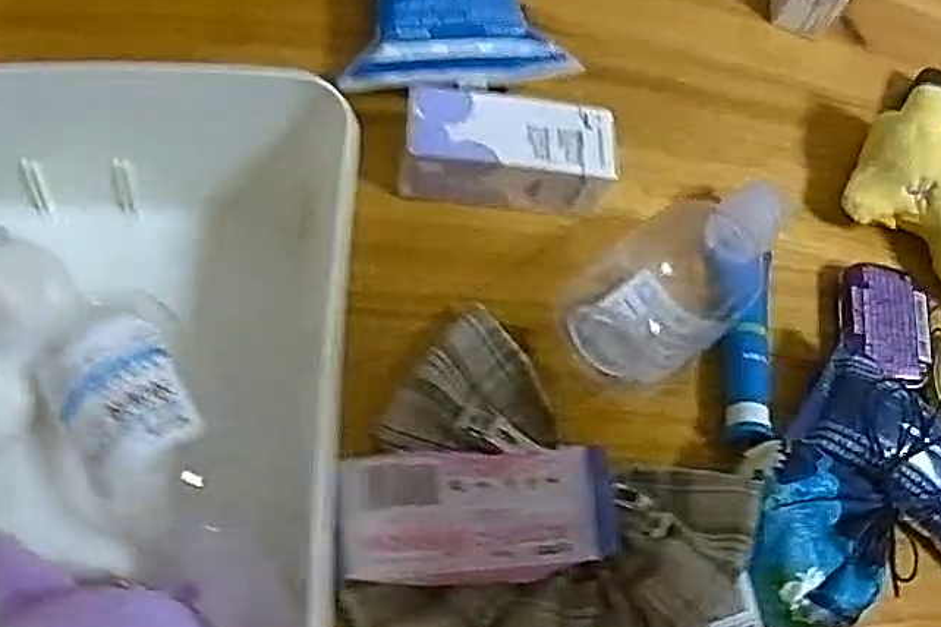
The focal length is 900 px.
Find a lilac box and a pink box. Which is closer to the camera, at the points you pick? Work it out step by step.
Lilac box: at (506, 139), depth ≈ 33.0 cm
Pink box: at (471, 512), depth ≈ 29.2 cm
Compare the depths: 29.2 < 33.0
Closer: pink box
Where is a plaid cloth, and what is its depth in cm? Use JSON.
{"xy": [562, 623], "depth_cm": 30.2}
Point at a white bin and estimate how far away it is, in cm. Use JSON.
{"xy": [337, 287], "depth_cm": 24.2}
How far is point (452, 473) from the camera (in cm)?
29.3
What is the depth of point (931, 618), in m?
0.341
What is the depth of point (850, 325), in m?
0.357
